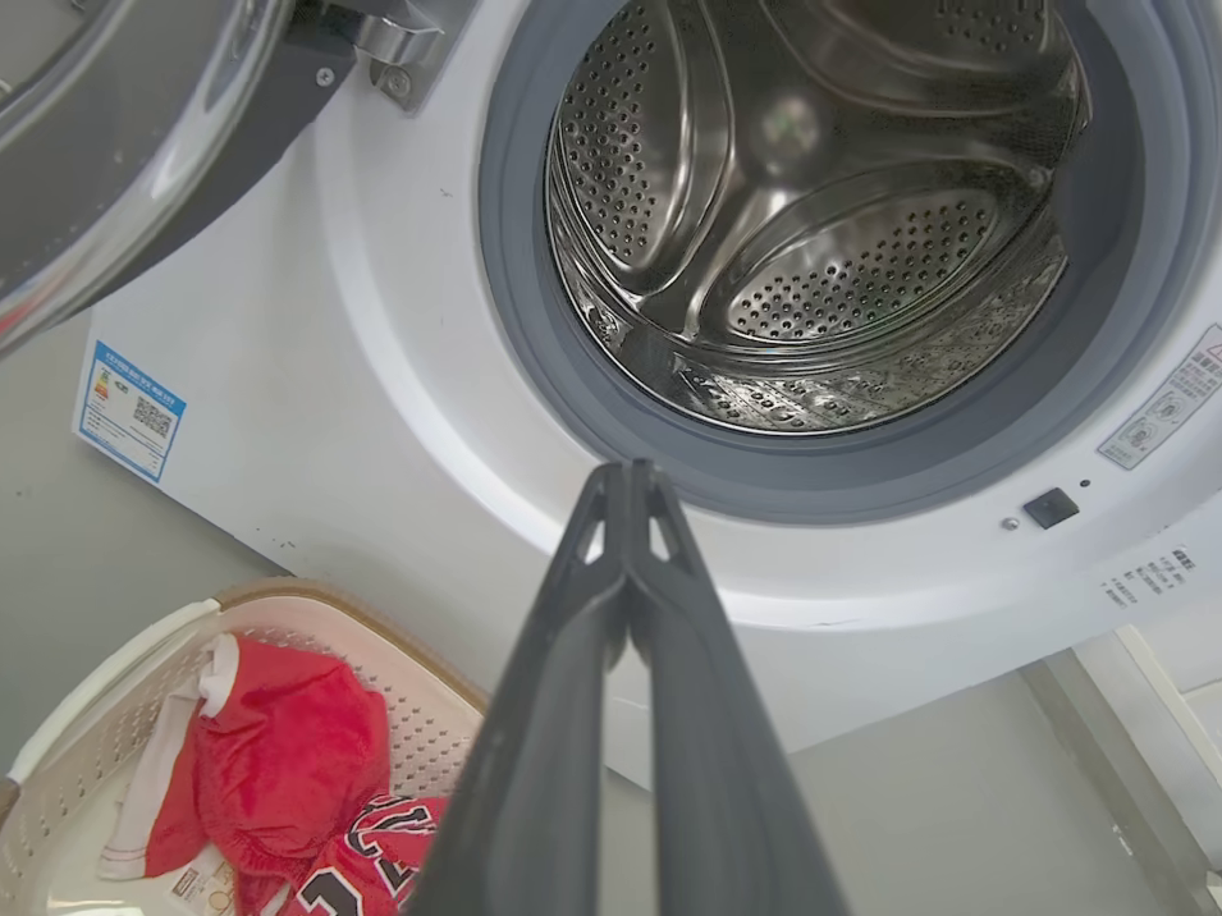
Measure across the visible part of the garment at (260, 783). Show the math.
Physical size ≈ 13.8 cm
Opposite edges: (148, 740), (354, 819)
Size in pixels = √((354 - 148)² + (819 - 740)²) = 221 px
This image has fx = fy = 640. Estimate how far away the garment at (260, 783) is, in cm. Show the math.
Distance = focal length · physical size / size in pixels = 640 · 13.8 / 221 = 40.0 cm
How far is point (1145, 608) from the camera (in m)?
0.371
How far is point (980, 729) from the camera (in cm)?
117.2
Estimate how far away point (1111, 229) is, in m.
0.296
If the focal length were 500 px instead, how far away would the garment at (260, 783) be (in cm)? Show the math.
Distance = focal length · physical size / size in pixels = 500 · 13.8 / 221 = 31.2 cm
